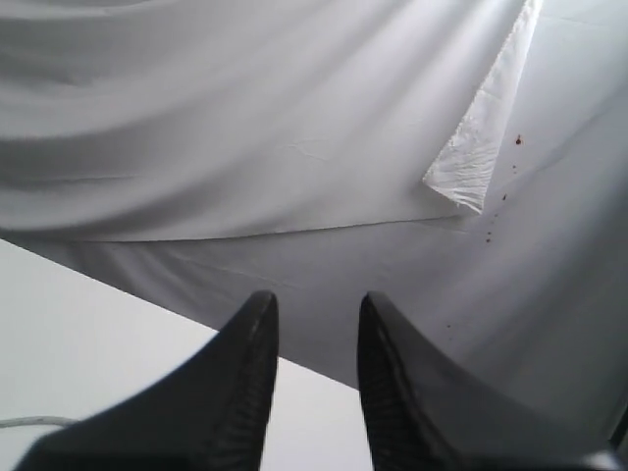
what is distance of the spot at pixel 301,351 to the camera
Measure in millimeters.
1393 millimeters
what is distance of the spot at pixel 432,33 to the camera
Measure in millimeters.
1053 millimeters
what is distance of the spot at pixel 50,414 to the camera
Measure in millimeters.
573 millimeters
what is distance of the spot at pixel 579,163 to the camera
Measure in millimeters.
1071 millimeters
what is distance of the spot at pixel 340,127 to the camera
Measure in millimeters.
1160 millimeters
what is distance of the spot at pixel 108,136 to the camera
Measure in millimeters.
1293 millimeters
